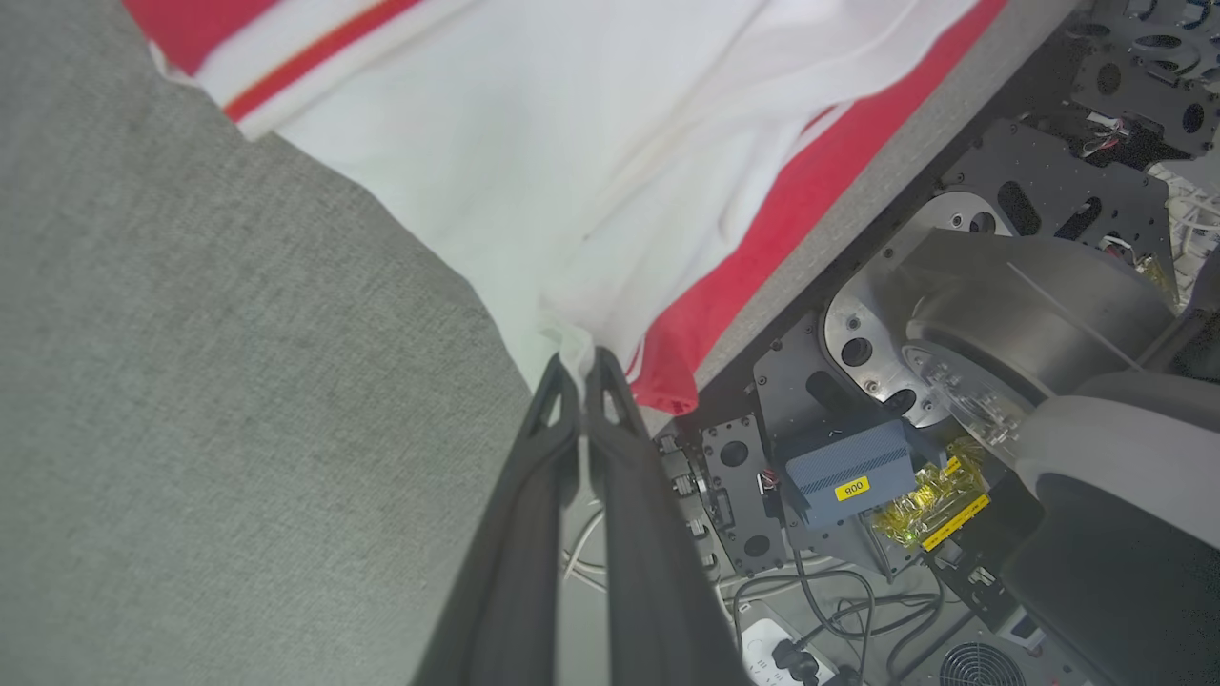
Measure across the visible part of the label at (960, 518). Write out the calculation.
Physical size: about 8.1 cm
Edges: (925, 547), (987, 497)
Size in the image = sqrt((987 - 925)^2 + (547 - 497)^2) = 80 px
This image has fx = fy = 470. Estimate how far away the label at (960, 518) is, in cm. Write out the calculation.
Depth = focal length * physical size / size in the image = 470 * 8.1 / 80 = 47.6 cm
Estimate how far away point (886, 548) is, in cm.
48.5
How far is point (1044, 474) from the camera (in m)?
0.209
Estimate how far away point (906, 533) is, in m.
0.472
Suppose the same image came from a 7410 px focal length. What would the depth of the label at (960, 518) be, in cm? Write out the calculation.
Depth = focal length * physical size / size in the image = 7410 * 8.1 / 80 = 750.3 cm
